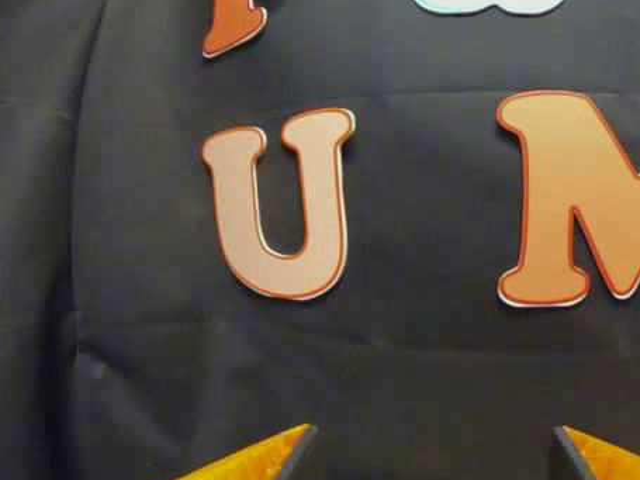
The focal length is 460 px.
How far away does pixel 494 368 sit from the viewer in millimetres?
551

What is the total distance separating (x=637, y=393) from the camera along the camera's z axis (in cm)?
47.5

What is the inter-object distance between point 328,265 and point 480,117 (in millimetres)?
311

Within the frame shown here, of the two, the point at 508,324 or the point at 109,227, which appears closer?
the point at 508,324

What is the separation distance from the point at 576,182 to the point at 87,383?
908mm

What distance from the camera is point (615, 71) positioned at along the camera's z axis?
1.519ft

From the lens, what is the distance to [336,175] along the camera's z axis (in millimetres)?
625

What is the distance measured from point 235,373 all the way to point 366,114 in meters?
0.500

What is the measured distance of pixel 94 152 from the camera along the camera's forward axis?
0.773m

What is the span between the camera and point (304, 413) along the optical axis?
2.175 ft

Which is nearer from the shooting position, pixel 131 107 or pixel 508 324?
pixel 508 324

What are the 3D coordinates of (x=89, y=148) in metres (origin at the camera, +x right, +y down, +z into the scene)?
(-0.456, -0.192, 0.775)

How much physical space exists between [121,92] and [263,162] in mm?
369

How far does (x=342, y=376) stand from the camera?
638 mm

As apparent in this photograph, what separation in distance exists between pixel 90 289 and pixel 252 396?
0.372 meters

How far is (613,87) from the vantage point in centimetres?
46.6

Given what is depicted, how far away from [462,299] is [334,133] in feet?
1.040

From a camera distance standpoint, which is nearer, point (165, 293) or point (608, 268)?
point (608, 268)

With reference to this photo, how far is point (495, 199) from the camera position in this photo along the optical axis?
1.764ft

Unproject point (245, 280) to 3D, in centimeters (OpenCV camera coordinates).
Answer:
(-11.8, 7.1, 69.6)

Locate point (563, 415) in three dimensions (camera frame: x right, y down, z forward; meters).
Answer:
(0.325, 0.286, 0.516)
